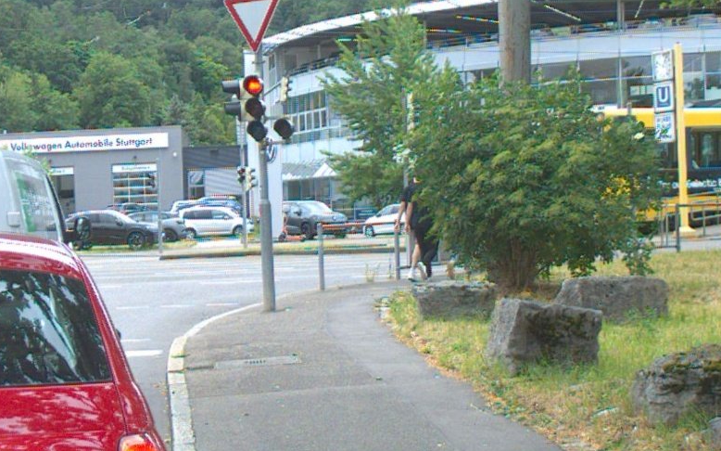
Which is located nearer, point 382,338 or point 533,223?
point 382,338

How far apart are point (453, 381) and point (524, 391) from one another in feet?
3.29

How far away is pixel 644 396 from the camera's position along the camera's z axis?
9716mm

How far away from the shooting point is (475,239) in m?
18.9

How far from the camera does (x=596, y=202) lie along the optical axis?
59.0ft

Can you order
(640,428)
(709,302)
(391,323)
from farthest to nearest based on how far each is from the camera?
(709,302) → (391,323) → (640,428)

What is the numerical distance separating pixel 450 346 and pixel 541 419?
12.2 feet

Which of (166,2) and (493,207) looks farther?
(166,2)

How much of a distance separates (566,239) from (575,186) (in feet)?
2.06

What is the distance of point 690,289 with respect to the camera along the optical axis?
63.1 ft

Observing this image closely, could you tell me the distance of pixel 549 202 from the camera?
1823cm

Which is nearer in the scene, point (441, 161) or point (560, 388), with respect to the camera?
point (560, 388)

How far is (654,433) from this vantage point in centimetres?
902

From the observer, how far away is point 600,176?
18.3 meters

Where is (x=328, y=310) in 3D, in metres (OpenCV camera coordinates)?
(-0.41, 1.00, 18.72)

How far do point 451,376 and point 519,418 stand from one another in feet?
6.73

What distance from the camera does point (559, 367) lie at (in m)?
11.3

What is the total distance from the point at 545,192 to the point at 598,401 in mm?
8384

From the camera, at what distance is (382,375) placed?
12098mm

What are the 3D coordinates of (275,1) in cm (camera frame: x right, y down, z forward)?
(-111, -281, 1975)

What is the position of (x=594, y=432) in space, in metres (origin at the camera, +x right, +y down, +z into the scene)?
(1.41, 1.20, 9.38)

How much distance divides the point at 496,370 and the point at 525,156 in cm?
712

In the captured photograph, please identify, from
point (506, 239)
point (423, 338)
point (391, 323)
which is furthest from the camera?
point (506, 239)
